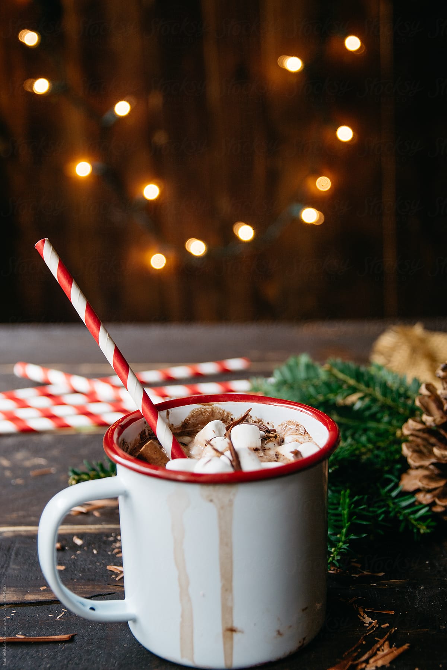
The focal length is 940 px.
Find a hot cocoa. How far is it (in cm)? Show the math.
Pixel: (226, 443)
Opposite edges: (122, 445), (313, 441)
Size in the image = √((313 - 122)² + (445 - 441)²) = 191 px
Physical size ≈ 7.6 cm
Depth = focal length · physical size / size in the image = 940 · 7.6 / 191 = 37.4 cm
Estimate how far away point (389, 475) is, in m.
0.45
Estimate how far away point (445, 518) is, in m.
0.43
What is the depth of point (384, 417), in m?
0.49
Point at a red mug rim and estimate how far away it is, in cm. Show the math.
Pixel: (223, 476)
Opposite edges: (104, 445), (338, 437)
Size in the image = √((338 - 104)² + (445 - 437)²) = 234 px
Physical size ≈ 8.6 cm
Depth = focal length · physical size / size in the image = 940 · 8.6 / 234 = 34.5 cm
